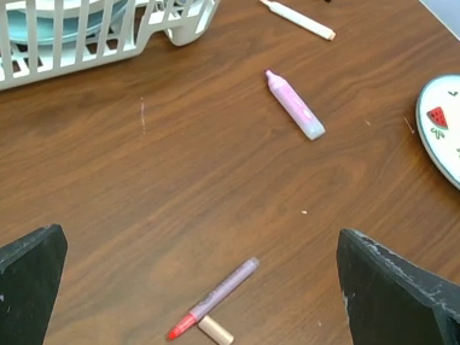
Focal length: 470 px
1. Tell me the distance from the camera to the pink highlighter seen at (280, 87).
Around 54.5 centimeters
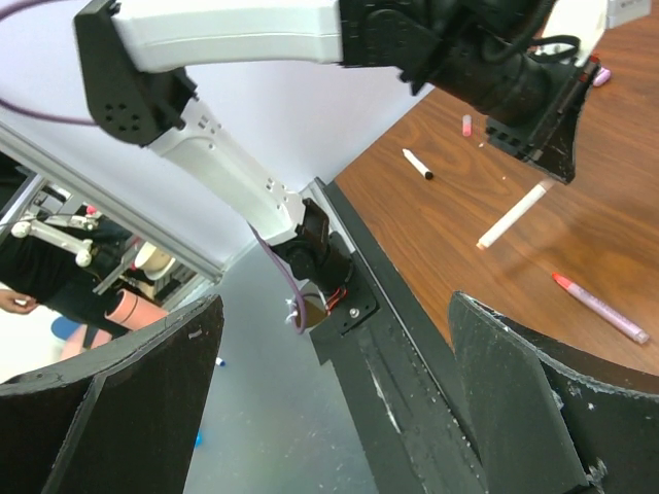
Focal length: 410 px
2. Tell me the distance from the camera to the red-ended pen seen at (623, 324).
Around 36.5 centimeters
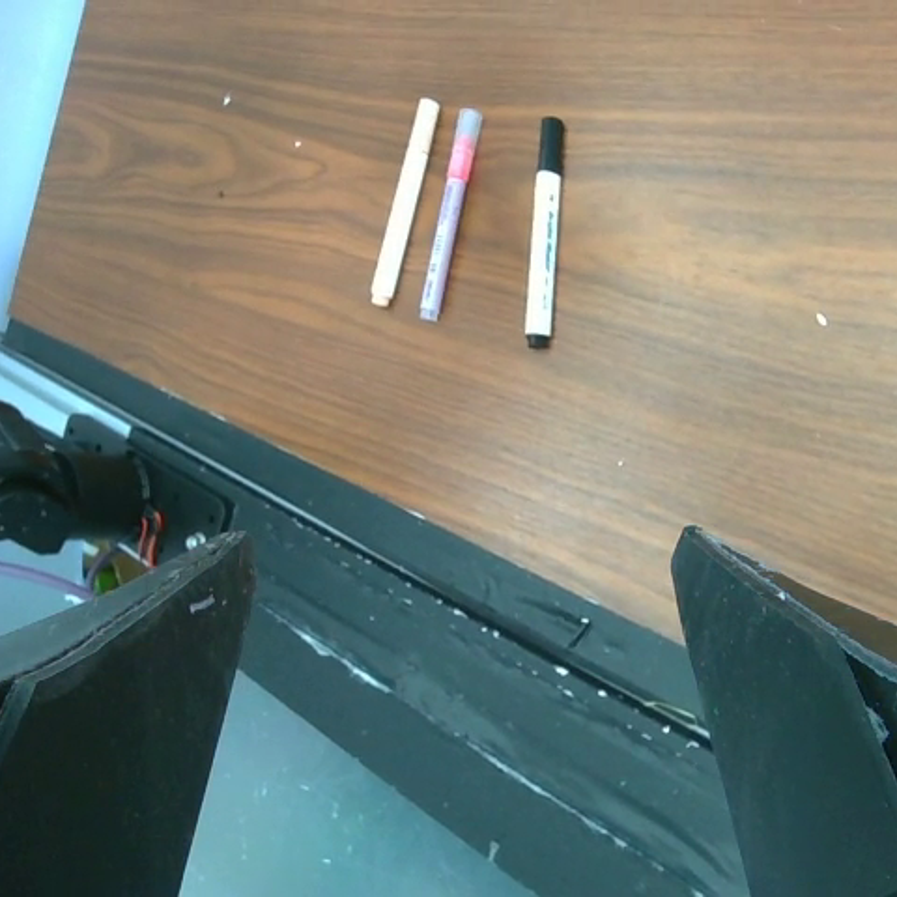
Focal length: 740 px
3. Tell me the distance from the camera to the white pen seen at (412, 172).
Around 43.2 centimeters
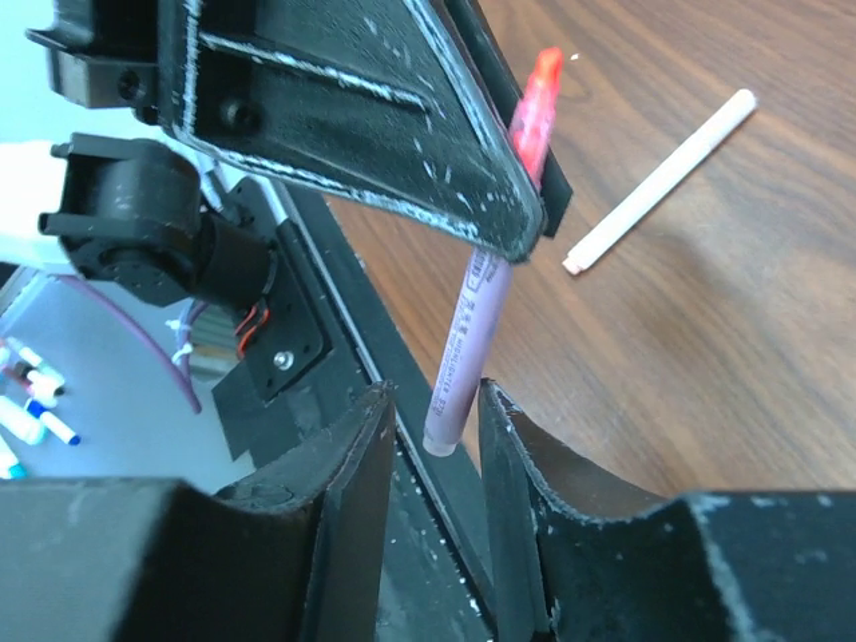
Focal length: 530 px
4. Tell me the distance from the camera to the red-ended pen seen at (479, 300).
Around 12.4 centimeters
